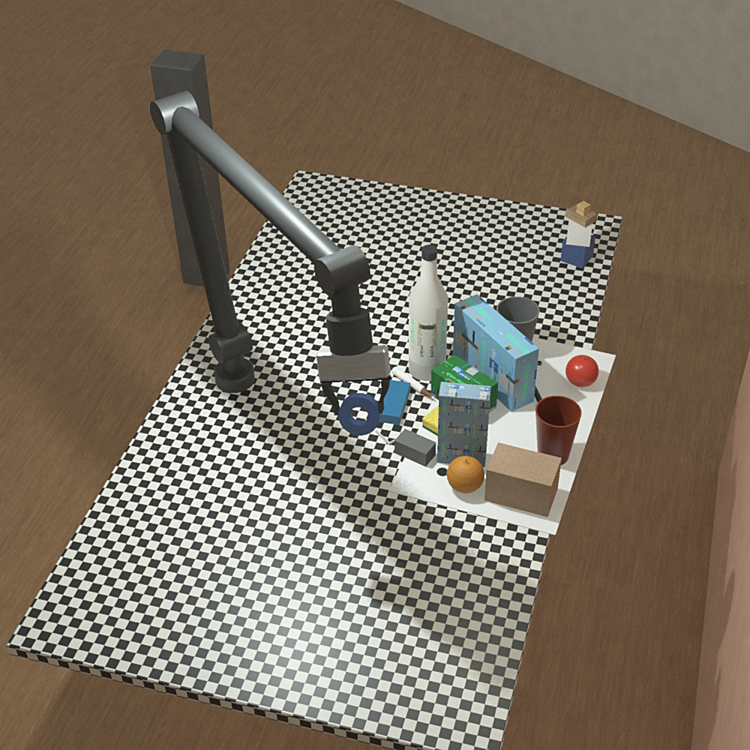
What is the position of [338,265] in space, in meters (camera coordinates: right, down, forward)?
(-0.056, -0.169, 1.843)

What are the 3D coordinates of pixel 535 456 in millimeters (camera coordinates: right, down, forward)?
(288, 146, 2151)

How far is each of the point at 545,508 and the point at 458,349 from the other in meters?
0.446

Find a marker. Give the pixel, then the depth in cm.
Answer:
(412, 381), 240.4 cm

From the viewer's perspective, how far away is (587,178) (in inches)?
173.55

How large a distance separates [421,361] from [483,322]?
0.496 ft

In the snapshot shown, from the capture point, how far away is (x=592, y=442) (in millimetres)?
3393

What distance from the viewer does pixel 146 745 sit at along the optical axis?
270.0 centimetres

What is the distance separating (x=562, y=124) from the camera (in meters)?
4.694

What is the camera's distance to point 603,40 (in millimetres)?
4776

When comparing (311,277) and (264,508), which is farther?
(311,277)

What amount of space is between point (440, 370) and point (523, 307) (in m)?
0.243

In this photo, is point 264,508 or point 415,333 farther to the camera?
point 415,333

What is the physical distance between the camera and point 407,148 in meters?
4.583

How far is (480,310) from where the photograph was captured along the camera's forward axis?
2.370 metres

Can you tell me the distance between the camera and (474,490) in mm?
2173

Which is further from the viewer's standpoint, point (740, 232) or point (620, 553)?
point (740, 232)

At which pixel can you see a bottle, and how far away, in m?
(427,319), 2.321 m

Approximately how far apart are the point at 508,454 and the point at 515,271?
0.666 meters
